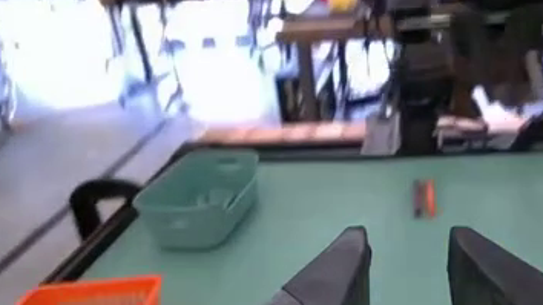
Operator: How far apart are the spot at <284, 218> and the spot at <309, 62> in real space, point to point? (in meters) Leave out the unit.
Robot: 1.51
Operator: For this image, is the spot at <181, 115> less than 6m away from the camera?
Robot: yep
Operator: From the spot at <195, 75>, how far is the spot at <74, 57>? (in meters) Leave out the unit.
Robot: 0.91
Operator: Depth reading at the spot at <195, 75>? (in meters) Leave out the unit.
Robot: 4.00
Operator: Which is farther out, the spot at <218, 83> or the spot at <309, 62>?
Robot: spot at <218, 83>
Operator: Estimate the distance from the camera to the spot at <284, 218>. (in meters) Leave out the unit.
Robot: 0.61
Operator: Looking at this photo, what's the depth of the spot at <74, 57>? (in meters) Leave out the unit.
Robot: 4.09
